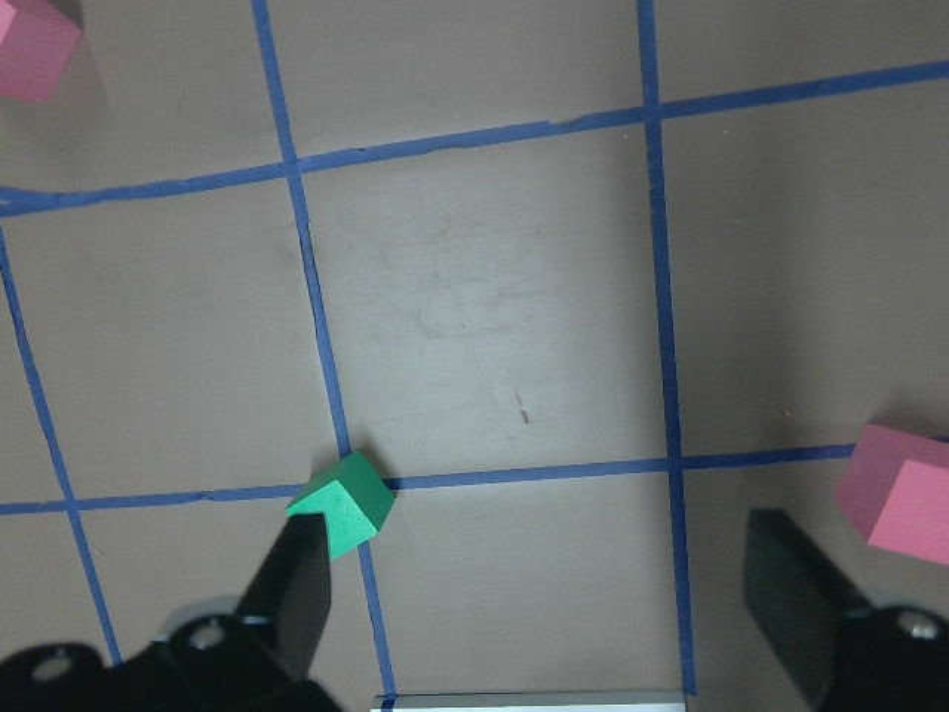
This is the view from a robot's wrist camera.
Operator: so is the green cube left of the tool tip or what
Write 1 for yes and 0 for no.
Robot: 1
Operator: How far forward of the tool tip is the green cube, along the tool axis (centimetres)?
Robot: Around 28.9 cm.
